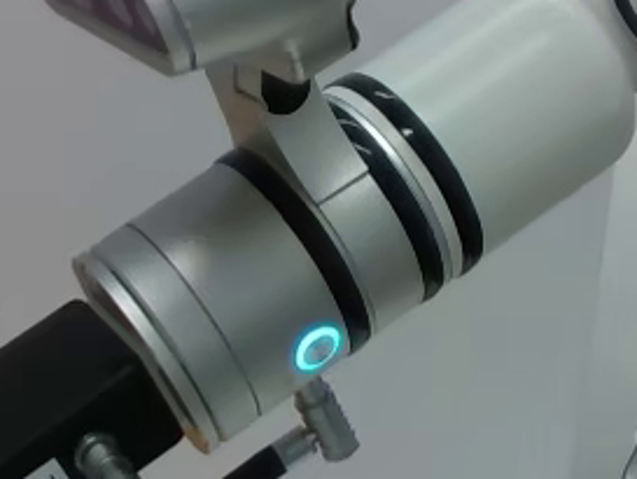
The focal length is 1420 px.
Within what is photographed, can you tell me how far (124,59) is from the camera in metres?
0.820

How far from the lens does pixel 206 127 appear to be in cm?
81.5

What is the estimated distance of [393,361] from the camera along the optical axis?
80.3 centimetres

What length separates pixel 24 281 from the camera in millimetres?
836

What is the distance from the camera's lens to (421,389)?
0.801m

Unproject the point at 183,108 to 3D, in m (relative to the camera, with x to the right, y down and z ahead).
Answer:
(-0.078, -0.075, 0.817)

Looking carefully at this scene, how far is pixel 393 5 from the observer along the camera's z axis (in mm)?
795

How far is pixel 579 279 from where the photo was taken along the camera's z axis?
0.787 m

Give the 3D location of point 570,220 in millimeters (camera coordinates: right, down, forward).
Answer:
(138, -10, 786)

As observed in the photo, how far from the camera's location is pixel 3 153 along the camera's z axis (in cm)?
83.6

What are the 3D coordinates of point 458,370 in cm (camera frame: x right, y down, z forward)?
(7.9, 7.4, 79.8)

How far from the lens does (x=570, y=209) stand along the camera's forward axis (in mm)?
785
